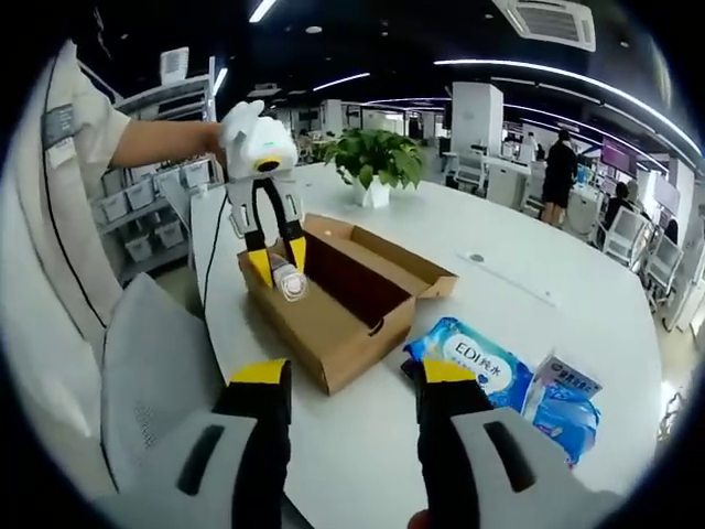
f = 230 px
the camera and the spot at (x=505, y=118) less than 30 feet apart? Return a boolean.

true

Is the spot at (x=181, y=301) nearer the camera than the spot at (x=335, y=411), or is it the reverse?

spot at (x=335, y=411)

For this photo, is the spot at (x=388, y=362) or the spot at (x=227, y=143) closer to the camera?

spot at (x=227, y=143)

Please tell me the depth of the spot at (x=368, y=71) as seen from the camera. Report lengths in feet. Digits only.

13.0

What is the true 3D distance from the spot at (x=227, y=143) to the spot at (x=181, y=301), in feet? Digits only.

6.4

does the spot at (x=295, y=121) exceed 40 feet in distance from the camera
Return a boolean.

false

